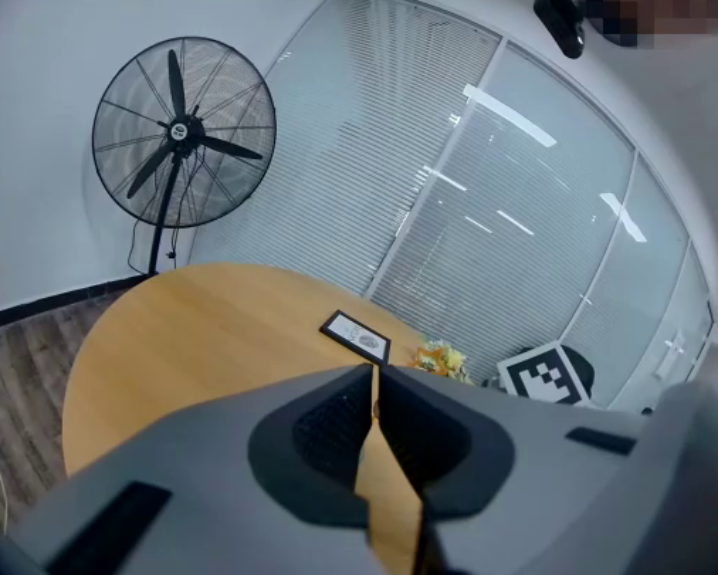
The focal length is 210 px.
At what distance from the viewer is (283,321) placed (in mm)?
526

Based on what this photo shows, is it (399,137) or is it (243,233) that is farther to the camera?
(243,233)

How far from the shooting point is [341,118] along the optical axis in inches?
33.15

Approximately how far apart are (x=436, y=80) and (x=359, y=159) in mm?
579

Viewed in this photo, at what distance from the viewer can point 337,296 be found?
84.3 centimetres

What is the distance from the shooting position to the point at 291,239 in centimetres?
102.7

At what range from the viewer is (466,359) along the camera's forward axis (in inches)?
40.94

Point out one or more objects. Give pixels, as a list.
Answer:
- glass wall (511, 129)

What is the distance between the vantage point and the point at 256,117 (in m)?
0.679

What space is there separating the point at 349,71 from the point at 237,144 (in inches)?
26.52

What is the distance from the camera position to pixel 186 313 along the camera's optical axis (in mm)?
364

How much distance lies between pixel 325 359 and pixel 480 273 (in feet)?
2.689

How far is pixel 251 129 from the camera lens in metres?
0.706

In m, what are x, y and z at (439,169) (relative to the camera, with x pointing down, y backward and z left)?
(-0.531, -0.840, -0.363)

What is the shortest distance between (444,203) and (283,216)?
0.784 m

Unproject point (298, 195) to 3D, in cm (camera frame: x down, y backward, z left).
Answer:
(-44.5, -96.7, 30.0)

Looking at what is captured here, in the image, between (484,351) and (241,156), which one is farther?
(484,351)

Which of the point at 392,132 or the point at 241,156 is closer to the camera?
the point at 241,156
